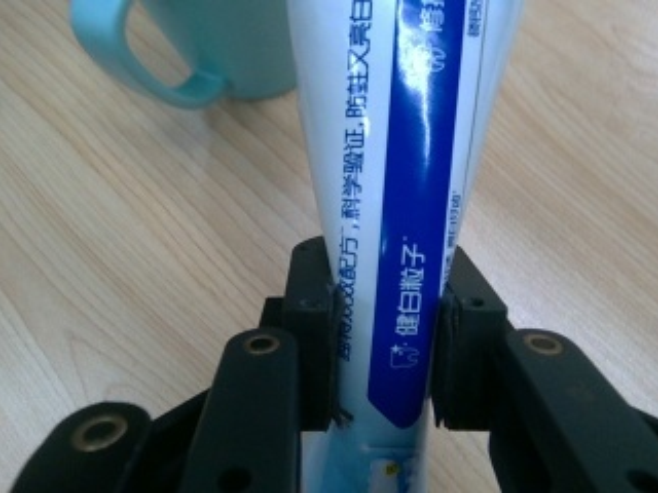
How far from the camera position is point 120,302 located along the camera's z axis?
0.652 feet

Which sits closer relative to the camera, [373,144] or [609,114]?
[373,144]

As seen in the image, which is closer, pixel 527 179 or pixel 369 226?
pixel 369 226

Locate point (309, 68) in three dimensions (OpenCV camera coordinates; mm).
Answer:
(-3, -29, 73)

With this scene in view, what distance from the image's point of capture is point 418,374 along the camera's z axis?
0.082 meters

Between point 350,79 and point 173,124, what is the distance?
173mm

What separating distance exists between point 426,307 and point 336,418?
0.028 m

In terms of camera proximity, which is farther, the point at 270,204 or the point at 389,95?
the point at 270,204

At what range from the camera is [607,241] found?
18.9 cm

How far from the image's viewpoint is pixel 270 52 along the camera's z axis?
18.3 cm

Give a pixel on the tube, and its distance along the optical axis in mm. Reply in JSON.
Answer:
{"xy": [404, 194], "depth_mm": 73}

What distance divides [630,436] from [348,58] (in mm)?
63

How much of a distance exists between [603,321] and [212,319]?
163 mm

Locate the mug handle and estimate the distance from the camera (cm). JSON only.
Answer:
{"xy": [130, 62], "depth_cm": 14.1}

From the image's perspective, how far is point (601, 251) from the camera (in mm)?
188

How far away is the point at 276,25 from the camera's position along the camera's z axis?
6.69 inches

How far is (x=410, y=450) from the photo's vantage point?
0.086 meters

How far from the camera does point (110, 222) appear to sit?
0.686 feet

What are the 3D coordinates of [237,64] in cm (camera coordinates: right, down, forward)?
(-3.8, -7.6, 18.5)
